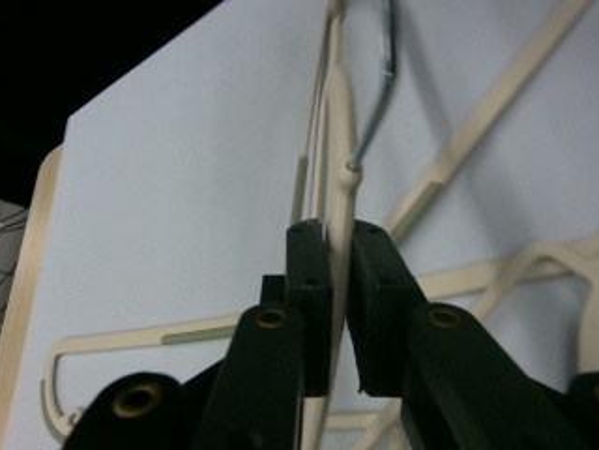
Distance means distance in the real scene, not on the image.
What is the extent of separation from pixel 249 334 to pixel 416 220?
152mm

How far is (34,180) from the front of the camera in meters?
1.263

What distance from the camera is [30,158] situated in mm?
1210

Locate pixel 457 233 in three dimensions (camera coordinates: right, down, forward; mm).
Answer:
(74, 4, 190)

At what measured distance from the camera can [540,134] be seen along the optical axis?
0.611 ft

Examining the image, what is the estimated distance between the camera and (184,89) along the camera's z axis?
360 millimetres

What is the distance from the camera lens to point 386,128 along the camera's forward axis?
0.233 m

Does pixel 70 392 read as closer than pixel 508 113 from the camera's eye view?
No

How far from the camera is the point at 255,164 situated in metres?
0.280

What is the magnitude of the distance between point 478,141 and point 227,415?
0.625 feet

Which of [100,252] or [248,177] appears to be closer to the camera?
[248,177]

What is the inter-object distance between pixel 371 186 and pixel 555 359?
0.381ft

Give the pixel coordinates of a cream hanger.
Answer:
[337, 141]

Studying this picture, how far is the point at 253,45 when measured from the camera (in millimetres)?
327

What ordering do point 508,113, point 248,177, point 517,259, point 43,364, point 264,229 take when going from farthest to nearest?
point 43,364 > point 248,177 > point 264,229 > point 508,113 > point 517,259

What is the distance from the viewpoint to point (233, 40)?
0.346m

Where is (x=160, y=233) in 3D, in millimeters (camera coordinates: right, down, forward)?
(-106, 6, 309)

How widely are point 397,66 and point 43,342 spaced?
0.349m
